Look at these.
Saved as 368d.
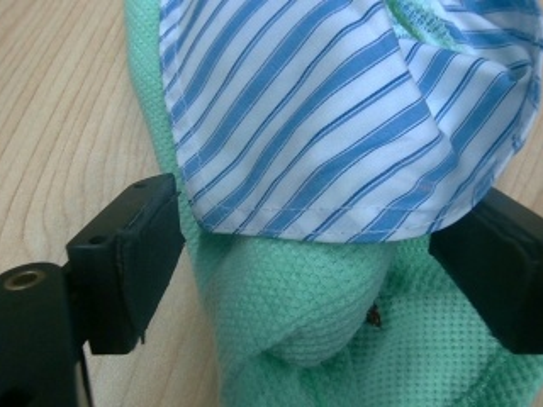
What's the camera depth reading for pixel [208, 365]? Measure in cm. 11.9 centimeters.
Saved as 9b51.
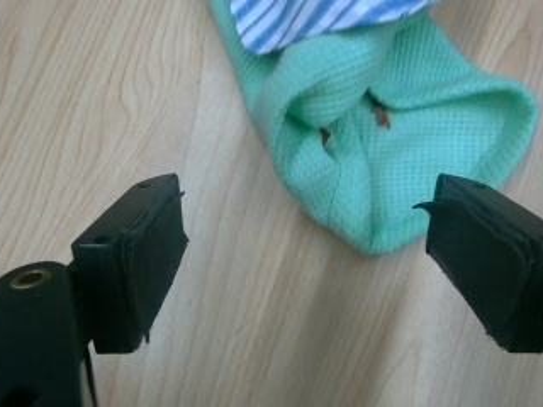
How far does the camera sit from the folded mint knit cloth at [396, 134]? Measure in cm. 15.0 centimeters.
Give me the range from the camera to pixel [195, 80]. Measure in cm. 17.3 centimeters.
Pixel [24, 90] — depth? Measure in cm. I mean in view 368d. 14.1 centimeters.
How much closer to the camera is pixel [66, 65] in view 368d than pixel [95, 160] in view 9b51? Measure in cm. 2.9 centimeters.
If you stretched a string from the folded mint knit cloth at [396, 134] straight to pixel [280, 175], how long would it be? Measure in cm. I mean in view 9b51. 5.5 centimeters.
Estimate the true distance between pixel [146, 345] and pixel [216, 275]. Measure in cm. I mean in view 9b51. 4.0 centimeters.
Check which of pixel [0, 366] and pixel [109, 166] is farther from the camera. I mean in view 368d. Pixel [109, 166].
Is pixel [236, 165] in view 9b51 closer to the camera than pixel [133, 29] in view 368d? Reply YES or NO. NO.
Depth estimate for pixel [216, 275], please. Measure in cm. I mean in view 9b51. 15.4 centimeters.
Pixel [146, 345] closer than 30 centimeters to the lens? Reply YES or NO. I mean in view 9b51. YES.
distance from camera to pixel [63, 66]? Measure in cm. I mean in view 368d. 14.3 centimeters.
